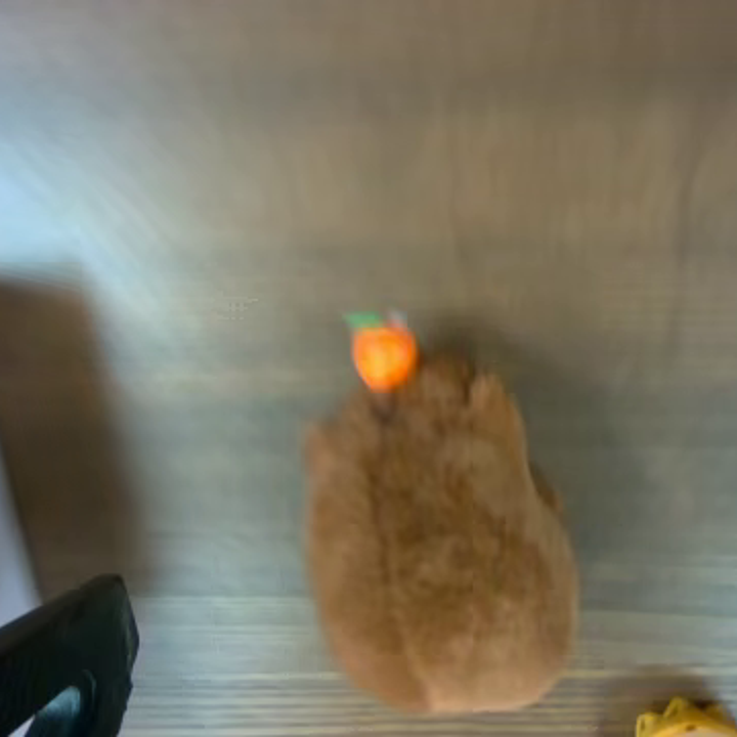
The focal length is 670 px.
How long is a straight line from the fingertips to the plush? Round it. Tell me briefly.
0.09 m, roughly.
